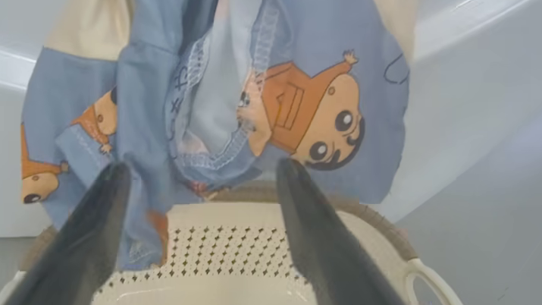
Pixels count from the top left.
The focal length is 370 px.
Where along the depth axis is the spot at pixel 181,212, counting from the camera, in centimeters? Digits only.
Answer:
29.2
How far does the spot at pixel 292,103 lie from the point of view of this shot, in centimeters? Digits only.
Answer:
15.7
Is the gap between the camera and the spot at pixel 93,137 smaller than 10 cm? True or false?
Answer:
false
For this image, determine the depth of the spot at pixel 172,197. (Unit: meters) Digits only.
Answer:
0.192
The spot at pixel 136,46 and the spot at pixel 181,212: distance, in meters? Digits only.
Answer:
0.172
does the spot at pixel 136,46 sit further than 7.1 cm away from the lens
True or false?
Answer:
true
